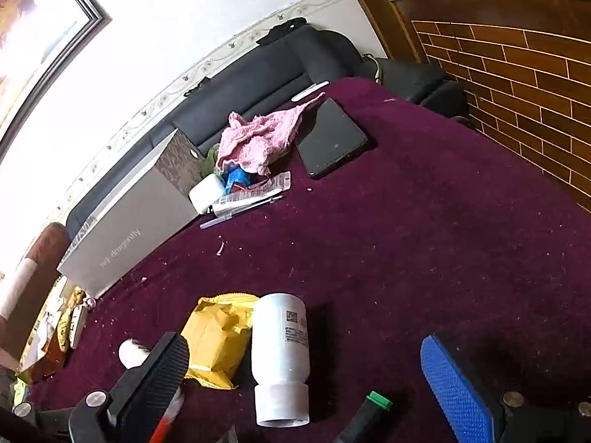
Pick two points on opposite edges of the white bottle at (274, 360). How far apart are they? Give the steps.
True size ≈ 3.3 cm
Opposite edges: (251, 360), (309, 360)
Size in the image = 309 - 251 = 58 px
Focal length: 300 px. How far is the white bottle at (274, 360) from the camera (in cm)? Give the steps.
Distance = focal length · true size / size in the image = 300 · 3.3 / 58 = 17.1 cm
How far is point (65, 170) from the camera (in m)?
1.340
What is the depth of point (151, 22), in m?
1.025
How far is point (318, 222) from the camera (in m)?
0.262
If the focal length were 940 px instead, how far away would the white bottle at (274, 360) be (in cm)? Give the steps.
Distance = focal length · true size / size in the image = 940 · 3.3 / 58 = 53.5 cm
